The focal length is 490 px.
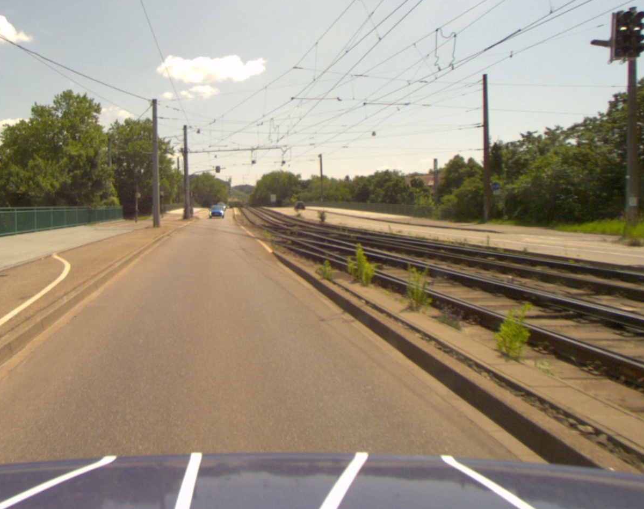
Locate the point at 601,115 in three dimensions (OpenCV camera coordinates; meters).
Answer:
(20.18, -10.81, 43.24)

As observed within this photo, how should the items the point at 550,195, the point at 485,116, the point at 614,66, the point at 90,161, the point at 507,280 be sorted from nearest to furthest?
the point at 507,280
the point at 614,66
the point at 90,161
the point at 550,195
the point at 485,116

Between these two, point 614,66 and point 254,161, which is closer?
point 614,66

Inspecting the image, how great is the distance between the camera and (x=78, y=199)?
3177 cm

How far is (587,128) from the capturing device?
41.8 m

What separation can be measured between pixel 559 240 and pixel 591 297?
690 inches

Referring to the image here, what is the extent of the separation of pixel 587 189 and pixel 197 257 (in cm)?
3127

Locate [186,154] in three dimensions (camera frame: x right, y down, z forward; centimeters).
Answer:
(-1548, -1112, 5233)

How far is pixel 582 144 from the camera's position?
3926cm

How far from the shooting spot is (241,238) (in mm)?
21459

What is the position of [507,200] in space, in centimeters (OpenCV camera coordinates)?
(1276, -421, 4065)

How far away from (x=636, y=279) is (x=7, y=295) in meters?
12.6

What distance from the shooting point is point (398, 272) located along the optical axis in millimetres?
12259

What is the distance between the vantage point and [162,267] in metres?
12.4

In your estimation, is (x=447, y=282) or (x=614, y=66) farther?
(x=614, y=66)

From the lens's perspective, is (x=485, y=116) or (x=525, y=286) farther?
(x=485, y=116)

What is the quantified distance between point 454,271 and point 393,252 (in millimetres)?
4151

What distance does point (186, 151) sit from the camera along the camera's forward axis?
167 ft

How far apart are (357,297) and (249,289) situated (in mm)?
2368

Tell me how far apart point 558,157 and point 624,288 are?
93.2ft

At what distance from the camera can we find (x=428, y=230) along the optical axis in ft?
113

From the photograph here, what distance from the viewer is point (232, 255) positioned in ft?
50.5

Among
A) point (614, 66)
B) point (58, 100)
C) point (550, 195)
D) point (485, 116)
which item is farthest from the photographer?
point (58, 100)
